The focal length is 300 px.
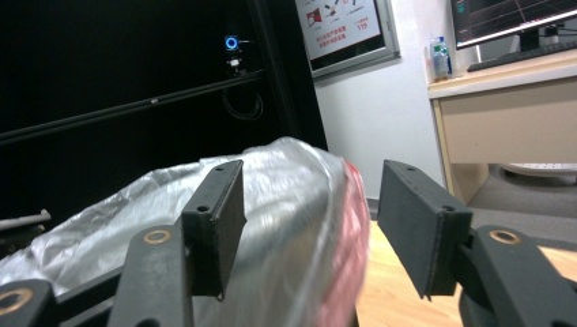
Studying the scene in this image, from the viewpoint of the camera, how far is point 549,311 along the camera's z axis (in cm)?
4.7

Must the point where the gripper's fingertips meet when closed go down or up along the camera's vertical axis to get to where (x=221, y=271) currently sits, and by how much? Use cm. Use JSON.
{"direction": "down", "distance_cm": 2.2}

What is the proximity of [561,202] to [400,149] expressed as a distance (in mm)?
819

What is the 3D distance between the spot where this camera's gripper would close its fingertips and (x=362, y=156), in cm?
184.6

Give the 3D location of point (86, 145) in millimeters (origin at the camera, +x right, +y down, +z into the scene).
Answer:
(-829, -75, 1209)

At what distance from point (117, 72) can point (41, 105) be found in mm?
308

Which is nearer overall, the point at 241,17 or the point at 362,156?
the point at 241,17

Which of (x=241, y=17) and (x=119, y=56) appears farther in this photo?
(x=241, y=17)

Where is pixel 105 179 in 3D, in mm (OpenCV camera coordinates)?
(-781, 68, 1260)

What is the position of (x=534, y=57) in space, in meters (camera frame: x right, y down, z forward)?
(1.108, -0.474, 1.321)

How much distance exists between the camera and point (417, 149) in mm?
1627

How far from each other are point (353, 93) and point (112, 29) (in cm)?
126.0

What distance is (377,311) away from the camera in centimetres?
41.4

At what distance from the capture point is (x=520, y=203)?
158.2cm

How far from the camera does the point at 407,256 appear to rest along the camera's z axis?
87 millimetres

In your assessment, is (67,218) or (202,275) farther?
(67,218)

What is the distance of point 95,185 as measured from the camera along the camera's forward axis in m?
1.239

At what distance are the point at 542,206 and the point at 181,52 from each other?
6.539 feet

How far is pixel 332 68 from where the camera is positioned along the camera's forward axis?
70.31 inches

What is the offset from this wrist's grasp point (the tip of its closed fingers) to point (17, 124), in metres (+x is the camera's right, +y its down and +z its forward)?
(-0.998, -0.148, 0.961)

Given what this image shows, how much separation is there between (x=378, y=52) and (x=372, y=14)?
19.0 cm

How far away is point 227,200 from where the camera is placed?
8.3cm

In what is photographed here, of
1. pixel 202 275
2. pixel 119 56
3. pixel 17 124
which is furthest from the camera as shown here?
pixel 119 56

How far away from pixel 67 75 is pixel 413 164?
170.5cm

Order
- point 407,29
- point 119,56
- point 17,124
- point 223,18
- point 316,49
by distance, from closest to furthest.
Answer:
point 17,124
point 119,56
point 407,29
point 223,18
point 316,49

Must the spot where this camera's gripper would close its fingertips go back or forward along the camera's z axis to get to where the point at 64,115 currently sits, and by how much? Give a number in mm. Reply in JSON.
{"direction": "forward", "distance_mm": 1046}

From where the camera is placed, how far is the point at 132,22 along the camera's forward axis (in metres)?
1.314
